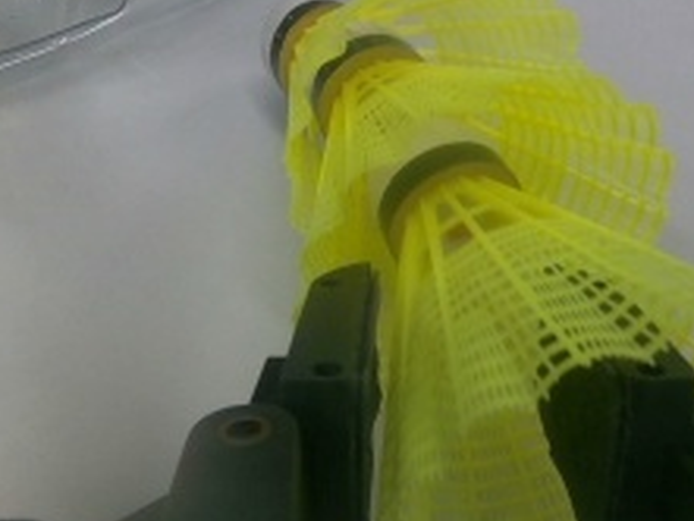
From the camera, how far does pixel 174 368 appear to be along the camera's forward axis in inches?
5.46

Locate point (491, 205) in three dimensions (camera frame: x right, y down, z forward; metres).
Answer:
(0.021, -0.008, 0.096)

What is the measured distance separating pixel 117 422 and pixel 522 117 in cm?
9.8

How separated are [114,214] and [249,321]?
0.154ft

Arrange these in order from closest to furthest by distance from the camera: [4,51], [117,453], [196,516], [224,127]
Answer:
[196,516] → [117,453] → [224,127] → [4,51]

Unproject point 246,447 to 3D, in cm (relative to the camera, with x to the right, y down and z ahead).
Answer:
(-1.0, 1.8, 6.6)

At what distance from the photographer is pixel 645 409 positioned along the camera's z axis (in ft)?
0.22

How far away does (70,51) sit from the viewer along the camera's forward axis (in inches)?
8.15

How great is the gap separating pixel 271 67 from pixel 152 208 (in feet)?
0.17

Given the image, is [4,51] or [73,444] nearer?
[73,444]

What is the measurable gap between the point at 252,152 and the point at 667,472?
132 mm

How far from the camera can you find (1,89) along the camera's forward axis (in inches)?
7.79

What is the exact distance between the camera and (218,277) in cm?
15.2

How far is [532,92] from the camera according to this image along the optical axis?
0.13 metres

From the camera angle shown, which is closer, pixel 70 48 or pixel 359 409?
pixel 359 409

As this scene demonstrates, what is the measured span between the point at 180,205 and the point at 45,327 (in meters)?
0.04

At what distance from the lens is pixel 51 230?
0.16 meters

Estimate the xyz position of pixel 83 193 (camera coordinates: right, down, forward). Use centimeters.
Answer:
(-6.4, -1.6, 17.1)

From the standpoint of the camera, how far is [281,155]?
17.4cm

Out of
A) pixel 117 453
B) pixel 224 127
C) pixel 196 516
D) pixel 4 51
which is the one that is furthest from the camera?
pixel 4 51

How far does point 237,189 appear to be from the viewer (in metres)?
0.17

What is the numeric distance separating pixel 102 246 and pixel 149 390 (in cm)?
4.1

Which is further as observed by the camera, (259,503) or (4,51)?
(4,51)
